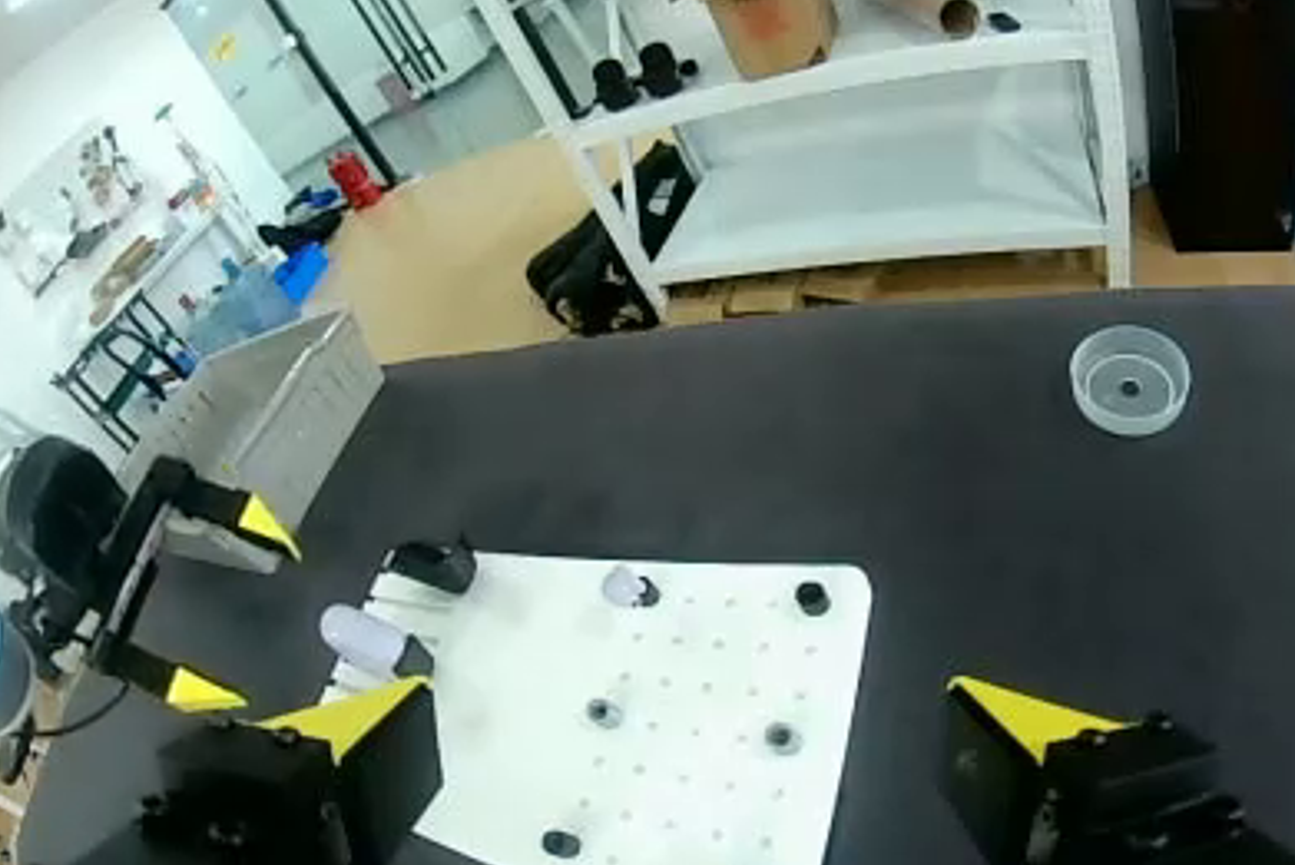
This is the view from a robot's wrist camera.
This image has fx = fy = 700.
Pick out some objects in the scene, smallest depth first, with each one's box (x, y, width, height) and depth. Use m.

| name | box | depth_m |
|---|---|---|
| white plastic basket | [126, 312, 258, 258] | 0.465 |
| white metal shelf | [573, 7, 517, 139] | 1.099 |
| cardboard box | [802, 262, 82, 43] | 1.563 |
| white metal shelf | [656, 133, 454, 155] | 1.669 |
| cardboard box | [725, 272, 77, 46] | 1.685 |
| cardboard box | [666, 282, 63, 43] | 1.748 |
| black backpack | [527, 143, 169, 192] | 1.806 |

